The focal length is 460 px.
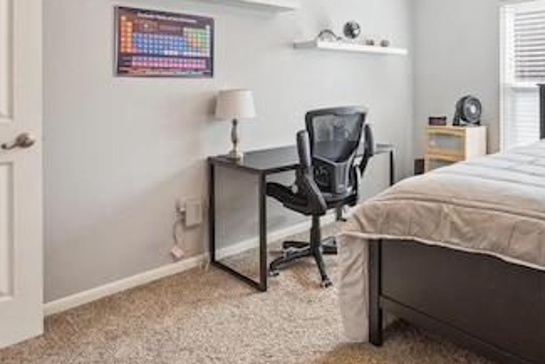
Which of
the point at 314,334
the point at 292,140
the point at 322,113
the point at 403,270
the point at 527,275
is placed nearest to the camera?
the point at 527,275

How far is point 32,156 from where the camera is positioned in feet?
8.21

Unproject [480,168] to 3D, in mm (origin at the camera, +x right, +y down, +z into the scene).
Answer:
(988, -59, 2071)

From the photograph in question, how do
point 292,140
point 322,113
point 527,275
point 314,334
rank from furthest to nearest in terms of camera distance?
point 292,140
point 322,113
point 314,334
point 527,275

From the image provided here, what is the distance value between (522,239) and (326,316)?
1.31 m

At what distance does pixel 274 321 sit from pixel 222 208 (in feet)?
3.62

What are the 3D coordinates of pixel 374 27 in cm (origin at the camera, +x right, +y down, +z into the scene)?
(98, -148, 421)

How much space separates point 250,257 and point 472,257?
6.57 ft

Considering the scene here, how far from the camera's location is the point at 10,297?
8.36 ft

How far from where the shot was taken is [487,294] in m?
1.70

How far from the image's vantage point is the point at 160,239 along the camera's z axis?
323cm

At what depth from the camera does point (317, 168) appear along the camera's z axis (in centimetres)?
301

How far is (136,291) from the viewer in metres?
3.10

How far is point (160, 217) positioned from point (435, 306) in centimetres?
191

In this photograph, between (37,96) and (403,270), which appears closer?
(403,270)

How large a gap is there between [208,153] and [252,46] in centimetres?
85

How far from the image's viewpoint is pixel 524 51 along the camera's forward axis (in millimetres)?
3763

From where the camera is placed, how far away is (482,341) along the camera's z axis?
5.74 feet

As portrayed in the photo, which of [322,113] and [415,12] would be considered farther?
[415,12]

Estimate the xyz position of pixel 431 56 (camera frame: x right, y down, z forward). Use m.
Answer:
(1.65, -1.30, 4.49)

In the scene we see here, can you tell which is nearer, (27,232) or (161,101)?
(27,232)

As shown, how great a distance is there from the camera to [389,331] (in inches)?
91.5

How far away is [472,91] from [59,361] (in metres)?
3.74
